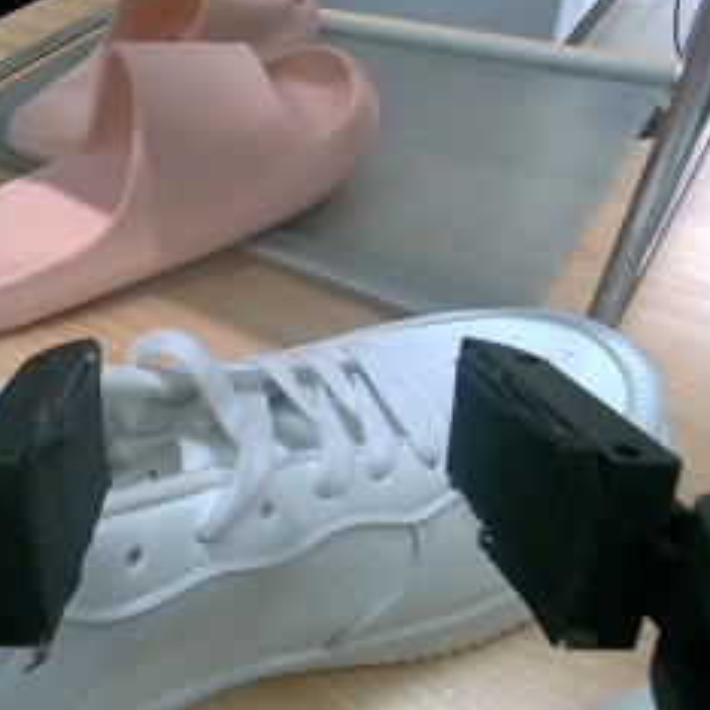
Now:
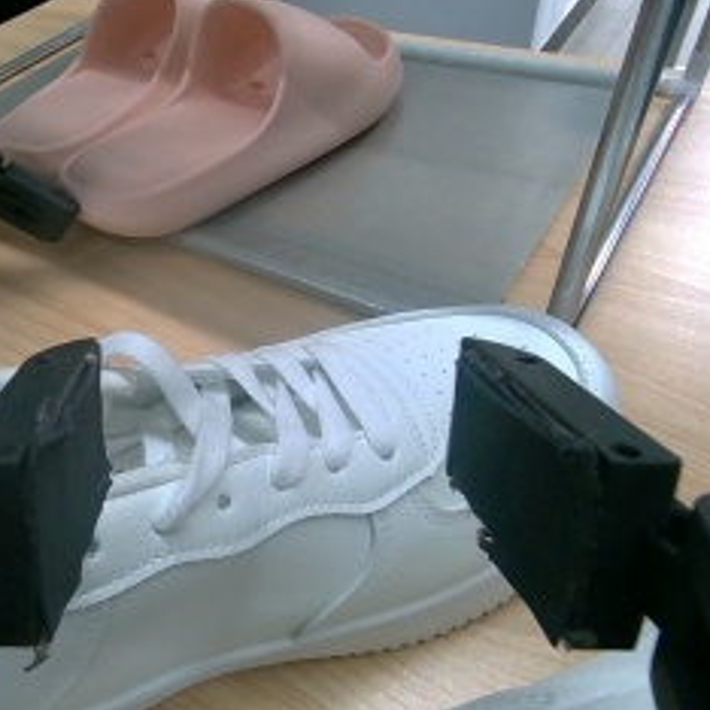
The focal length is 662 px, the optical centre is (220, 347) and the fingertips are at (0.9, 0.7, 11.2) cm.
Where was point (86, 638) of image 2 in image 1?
[124, 646]
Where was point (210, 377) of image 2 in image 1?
[249, 378]
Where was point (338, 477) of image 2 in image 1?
[381, 486]
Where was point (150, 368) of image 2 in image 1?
[189, 368]
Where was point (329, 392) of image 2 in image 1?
[369, 396]
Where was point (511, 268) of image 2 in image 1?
[544, 269]
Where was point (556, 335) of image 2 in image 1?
[603, 341]
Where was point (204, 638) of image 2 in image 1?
[239, 647]
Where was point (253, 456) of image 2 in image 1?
[296, 462]
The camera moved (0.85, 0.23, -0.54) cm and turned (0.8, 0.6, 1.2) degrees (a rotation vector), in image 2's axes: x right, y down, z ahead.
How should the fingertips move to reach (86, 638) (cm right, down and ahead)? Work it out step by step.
In image 1: (124, 646)
Lens distortion: small
With the camera's turn undone = (124, 646) rotated by (-0.8, -0.6, -1.2) degrees = (123, 660)
Shift in x = 123 - 86 = 37 px
Pixels from centre = 123 - 220 = -97 px
Depth = (focal length · move right - pixels from centre · move ahead) / shift = (662 · 0.85 - (-97) · (-0.54)) / 37 = (562.7 - 52.38) / 37 = 510.32 / 37 = 13.8 cm
Right of the camera = (x - centre x) · depth / focal length = (86 - 220) · 13.8 / 662 = -2.8 cm
Down from the camera = (y - centre y) · depth / focal length = (638 - 347) · 13.8 / 662 = 6.1 cm
From the fingertips = (right, down, depth) - fingertips = (-2.8, 6.1, 13.8) - (0.9, 0.7, 11.2) = (-3.7, 5.4, 2.6) cm
Between the fingers? no
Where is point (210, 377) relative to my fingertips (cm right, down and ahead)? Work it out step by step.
In image 1: (249, 378)
Lens distortion: small
With the camera's turn undone = (249, 378) rotated by (-0.8, -0.6, -1.2) degrees = (243, 387)
Shift in x = 243 - 210 = 33 px
Pixels from centre = 243 - 220 = 23 px
Depth = (focal length · move right - pixels from centre · move ahead) / shift = (662 · 0.85 - 23 · (-0.54)) / 33 = (562.7 - (-12.42)) / 33 = 575.12 / 33 = 17.4 cm
Right of the camera = (x - centre x) · depth / focal length = (210 - 220) · 17.4 / 662 = -0.3 cm
Down from the camera = (y - centre y) · depth / focal length = (377 - 347) · 17.4 / 662 = 0.8 cm
From the fingertips = (right, down, depth) - fingertips = (-0.3, 0.8, 17.4) - (0.9, 0.7, 11.2) = (-1.2, 0.1, 6.2) cm
Between the fingers? no
